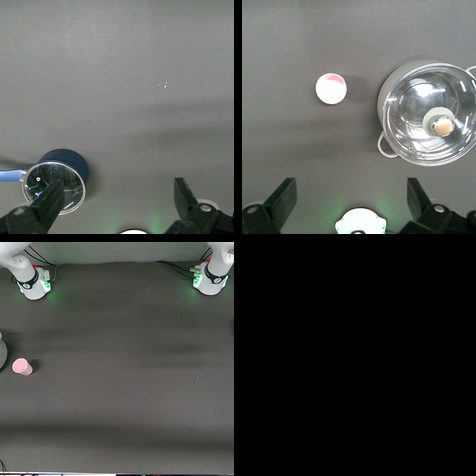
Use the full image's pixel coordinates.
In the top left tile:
Looking at this photo, is the point at (116, 223) or the point at (147, 82) farther from where the picture was taken?
The point at (116, 223) is farther.

I'd like to know the distance between the point at (147, 82) and the point at (60, 93).
The distance is about 24.2 centimeters.

what depth is the point at (60, 93) at
Looks like 54.1 centimeters.

When you look at this picture and think about how far things are from the camera, which would you say is nearer, the point at (195, 209) or the point at (161, 110)?
That's the point at (195, 209).

distance camera the point at (41, 134)
It's roughly 58.1 centimeters from the lens.

